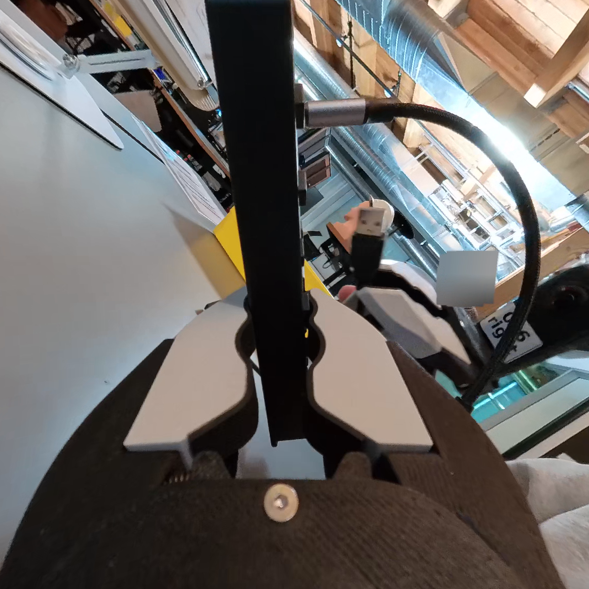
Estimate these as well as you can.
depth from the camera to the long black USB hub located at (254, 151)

I'd say 8.4 centimetres.

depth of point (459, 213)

I'd say 462.4 centimetres.

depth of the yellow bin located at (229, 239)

I'd say 52.3 centimetres.

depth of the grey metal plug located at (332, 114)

I'd say 10.2 centimetres.

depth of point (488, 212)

I'd say 438.3 centimetres.

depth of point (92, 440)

I'd say 6.1 centimetres.

